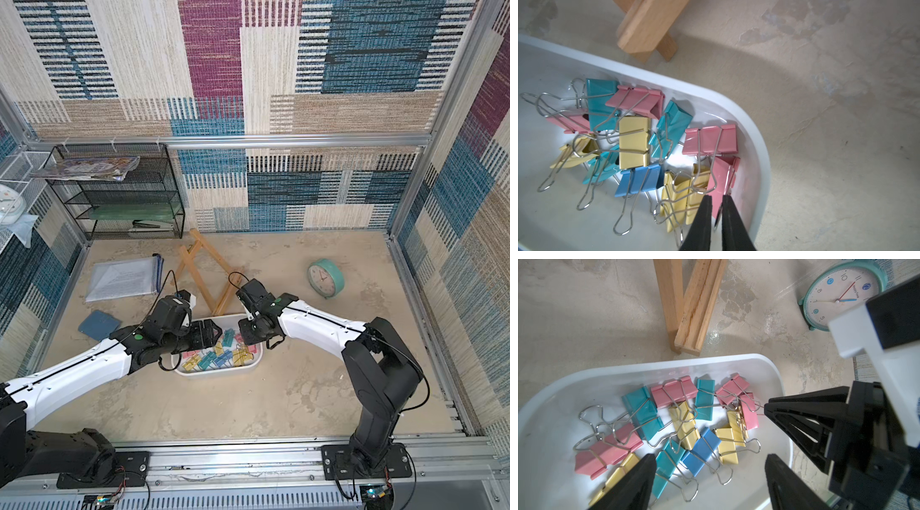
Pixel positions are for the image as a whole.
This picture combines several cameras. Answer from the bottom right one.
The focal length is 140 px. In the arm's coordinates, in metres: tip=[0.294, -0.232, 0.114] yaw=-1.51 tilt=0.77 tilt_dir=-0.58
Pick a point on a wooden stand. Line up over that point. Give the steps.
Wooden stand: at (692, 313)
Spot straight below the gripper: (677, 434)
Offset right in the picture ≈ -0.001 m
Offset up in the picture ≈ 0.121 m
Picture right, in the arm's axes = (cos(yaw), sin(yaw)) = (cos(-1.51), sin(-1.51)) = (0.061, -0.998)
Picture up, in the arm's axes = (-sin(yaw), cos(yaw)) = (0.998, 0.061)
Move = offset right × picture right + offset up × picture up = -0.001 × (0.061, -0.998) + 0.121 × (0.998, 0.061) = (0.121, 0.008) m
Goal = tip + move = (0.294, -0.232) + (0.121, 0.008) = (0.415, -0.224) m
Length of the move = √(0.121² + 0.008²) = 0.121 m
Already lined up (within 0.02 m)? 0.121 ≥ 0.02, so no
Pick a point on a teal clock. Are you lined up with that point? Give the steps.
Teal clock: at (840, 295)
Spot straight below the gripper: (677, 434)
Offset right in the picture ≈ 0.304 m
Offset up in the picture ≈ 0.231 m
Picture right, in the arm's axes = (cos(yaw), sin(yaw)) = (cos(-1.51), sin(-1.51)) = (0.061, -0.998)
Picture up, in the arm's axes = (-sin(yaw), cos(yaw)) = (0.998, 0.061)
Move = offset right × picture right + offset up × picture up = 0.304 × (0.061, -0.998) + 0.231 × (0.998, 0.061) = (0.249, -0.289) m
Goal = tip + move = (0.294, -0.232) + (0.249, -0.289) = (0.543, -0.521) m
Length of the move = √(0.249² + (-0.289)²) = 0.381 m
Lined up (within 0.02 m)? 0.381 ≥ 0.02, so no
